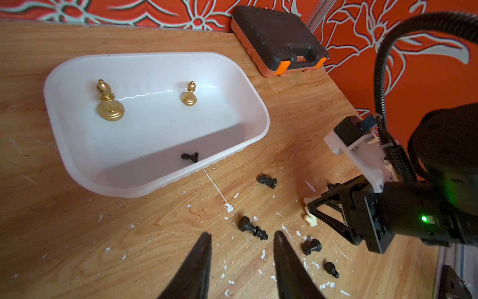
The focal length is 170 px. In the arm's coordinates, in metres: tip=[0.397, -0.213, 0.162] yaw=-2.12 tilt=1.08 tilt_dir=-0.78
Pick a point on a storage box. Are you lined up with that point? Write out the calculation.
Storage box: pixel (154, 55)
Going straight down, the gripper lands at: (196, 249)
Gap right in the image: about -0.100 m
Gap up in the image: about 0.209 m
Image right, in the arm's axes = (cos(yaw), sin(yaw)) = (cos(-2.12), sin(-2.12)) = (-0.522, -0.853)
Image up, in the arm's axes = (-sin(yaw), cos(yaw)) = (0.853, -0.522)
Move = gap right * image right + gap up * image up = -0.100 * (-0.522, -0.853) + 0.209 * (0.853, -0.522) = (0.230, -0.024) m
New position = tip + move = (0.397, -0.213) + (0.230, -0.024) = (0.627, -0.237) m
Distance to move = sqrt(0.230^2 + (-0.024)^2) = 0.231 m
Lined up (within 0.02 m)? 0.231 >= 0.02, so no
